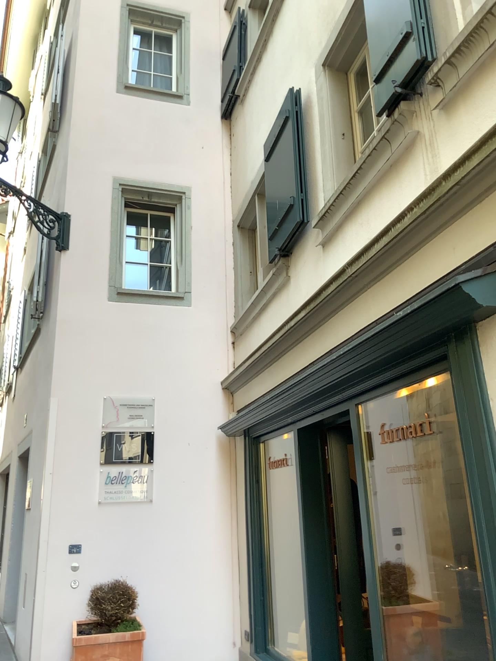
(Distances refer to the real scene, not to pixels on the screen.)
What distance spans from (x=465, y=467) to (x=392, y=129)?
1.70m

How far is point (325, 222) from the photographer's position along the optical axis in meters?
3.62

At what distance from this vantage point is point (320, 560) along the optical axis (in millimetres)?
3994

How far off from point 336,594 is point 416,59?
11.3ft

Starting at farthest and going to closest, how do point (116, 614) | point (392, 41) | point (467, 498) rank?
point (116, 614), point (392, 41), point (467, 498)

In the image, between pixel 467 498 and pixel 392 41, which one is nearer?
pixel 467 498

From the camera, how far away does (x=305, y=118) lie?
407 centimetres

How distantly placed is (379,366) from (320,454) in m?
1.57

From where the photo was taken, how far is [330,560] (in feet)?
13.0

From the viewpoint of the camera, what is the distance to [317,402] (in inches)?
140

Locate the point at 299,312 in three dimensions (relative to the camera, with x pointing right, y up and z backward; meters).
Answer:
(0.34, 0.11, -3.69)

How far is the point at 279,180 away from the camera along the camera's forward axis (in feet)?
14.1

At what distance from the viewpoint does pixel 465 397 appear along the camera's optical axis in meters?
2.17

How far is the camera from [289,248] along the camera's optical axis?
4.16m

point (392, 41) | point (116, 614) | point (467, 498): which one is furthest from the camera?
point (116, 614)

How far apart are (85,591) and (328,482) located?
7.43 ft

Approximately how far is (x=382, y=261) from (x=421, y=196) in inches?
18.1

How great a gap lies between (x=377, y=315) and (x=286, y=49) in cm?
307

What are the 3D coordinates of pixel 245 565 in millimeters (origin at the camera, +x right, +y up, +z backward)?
(-32, -2117, -4922)

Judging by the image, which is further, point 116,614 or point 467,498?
point 116,614

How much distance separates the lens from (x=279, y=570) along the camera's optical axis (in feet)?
15.8

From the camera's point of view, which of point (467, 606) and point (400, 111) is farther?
point (400, 111)

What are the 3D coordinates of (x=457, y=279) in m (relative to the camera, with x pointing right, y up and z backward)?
(0.77, 0.18, -2.03)
